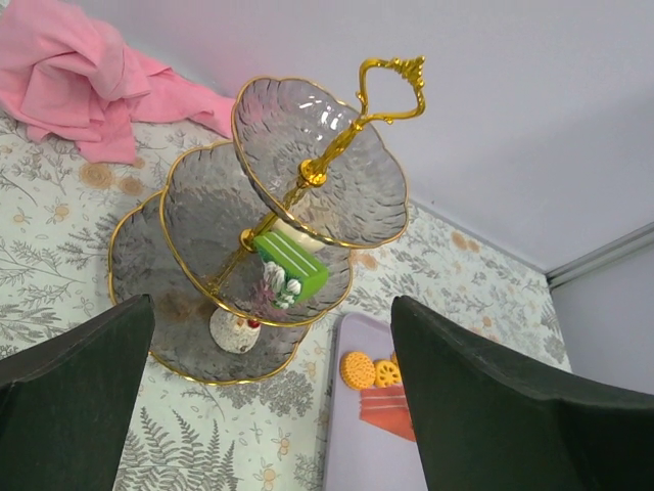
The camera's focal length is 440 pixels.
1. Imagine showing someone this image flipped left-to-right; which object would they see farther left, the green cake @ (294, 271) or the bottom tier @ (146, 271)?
The green cake.
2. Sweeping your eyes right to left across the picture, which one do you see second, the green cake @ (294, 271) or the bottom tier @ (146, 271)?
The bottom tier.
